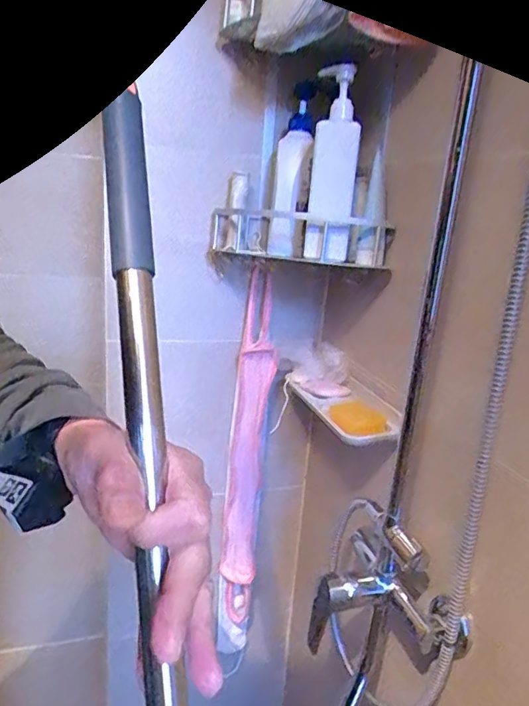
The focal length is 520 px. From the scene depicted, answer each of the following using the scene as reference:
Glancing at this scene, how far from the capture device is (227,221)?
0.81 m

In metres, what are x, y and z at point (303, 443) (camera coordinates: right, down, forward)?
(0.075, 0.173, 0.995)

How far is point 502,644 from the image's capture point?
532 millimetres

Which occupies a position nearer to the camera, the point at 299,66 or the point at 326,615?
the point at 326,615

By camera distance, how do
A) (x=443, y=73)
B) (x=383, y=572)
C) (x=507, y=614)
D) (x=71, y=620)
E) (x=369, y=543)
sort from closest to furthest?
(x=507, y=614)
(x=443, y=73)
(x=383, y=572)
(x=369, y=543)
(x=71, y=620)

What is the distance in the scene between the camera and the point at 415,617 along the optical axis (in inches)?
23.33

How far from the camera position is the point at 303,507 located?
3.367 feet

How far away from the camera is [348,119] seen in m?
0.70

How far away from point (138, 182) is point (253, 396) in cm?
59.9

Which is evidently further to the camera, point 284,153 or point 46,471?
point 284,153

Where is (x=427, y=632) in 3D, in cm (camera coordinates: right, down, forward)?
(18.2, 31.1, 58.1)

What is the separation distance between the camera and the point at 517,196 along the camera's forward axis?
1.633 feet

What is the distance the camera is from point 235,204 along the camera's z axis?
0.80 metres

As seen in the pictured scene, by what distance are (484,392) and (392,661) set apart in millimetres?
531

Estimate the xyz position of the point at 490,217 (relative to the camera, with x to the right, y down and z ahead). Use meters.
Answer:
(0.234, -0.139, 0.538)

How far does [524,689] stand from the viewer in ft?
1.67

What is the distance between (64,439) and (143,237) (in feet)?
0.50

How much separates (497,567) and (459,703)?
189 mm

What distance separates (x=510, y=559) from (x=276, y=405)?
456 millimetres

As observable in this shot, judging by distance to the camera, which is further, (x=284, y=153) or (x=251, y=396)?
(x=251, y=396)

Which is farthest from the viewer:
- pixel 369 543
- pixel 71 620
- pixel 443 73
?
pixel 71 620

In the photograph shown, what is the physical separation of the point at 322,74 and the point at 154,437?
0.62 meters

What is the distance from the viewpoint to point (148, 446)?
28.9 centimetres
